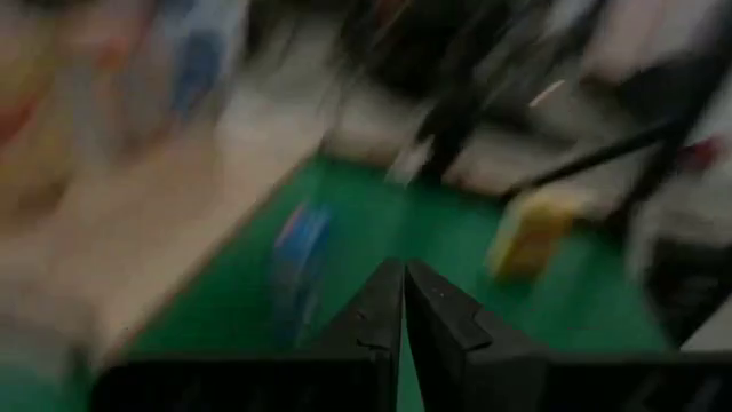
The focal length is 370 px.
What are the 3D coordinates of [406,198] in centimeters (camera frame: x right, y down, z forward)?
(6.9, -2.1, 68.5)

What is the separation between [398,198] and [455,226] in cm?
11.4

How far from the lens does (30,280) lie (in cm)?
22.5

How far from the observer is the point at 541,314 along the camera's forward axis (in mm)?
504

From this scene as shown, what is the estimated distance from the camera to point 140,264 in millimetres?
253

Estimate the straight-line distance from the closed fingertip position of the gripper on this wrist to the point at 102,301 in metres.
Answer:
0.210

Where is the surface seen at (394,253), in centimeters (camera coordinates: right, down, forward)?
(3.6, 6.5, 55.0)

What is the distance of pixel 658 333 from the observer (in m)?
0.510

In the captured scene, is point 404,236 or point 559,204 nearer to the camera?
point 559,204

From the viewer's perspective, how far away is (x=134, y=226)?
28.3 centimetres

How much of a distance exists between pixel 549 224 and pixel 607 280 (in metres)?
0.180

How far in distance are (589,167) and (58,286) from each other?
2.424ft

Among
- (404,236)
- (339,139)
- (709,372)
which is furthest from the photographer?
(339,139)

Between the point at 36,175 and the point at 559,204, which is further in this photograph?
the point at 559,204

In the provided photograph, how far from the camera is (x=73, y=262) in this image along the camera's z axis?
0.798 feet

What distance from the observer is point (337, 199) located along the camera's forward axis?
2.102ft

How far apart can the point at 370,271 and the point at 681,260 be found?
23.35 inches

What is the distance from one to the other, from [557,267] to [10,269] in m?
0.647

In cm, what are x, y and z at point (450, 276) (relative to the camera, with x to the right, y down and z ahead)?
(11.5, 9.5, 53.0)

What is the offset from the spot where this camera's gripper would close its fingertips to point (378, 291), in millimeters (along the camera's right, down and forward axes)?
(-8, -1, -28)

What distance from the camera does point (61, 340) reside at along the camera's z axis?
205 mm

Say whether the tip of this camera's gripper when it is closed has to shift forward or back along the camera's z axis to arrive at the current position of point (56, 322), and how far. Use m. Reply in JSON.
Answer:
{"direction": "forward", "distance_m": 0.097}

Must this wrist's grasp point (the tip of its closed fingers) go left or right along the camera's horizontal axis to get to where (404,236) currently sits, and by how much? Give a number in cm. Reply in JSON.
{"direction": "right", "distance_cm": 4.5}

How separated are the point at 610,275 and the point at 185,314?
63.1 centimetres

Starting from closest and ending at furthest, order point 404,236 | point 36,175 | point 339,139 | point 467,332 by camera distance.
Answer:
point 467,332
point 36,175
point 404,236
point 339,139

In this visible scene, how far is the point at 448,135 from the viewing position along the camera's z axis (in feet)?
2.253

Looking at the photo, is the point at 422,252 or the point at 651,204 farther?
the point at 651,204
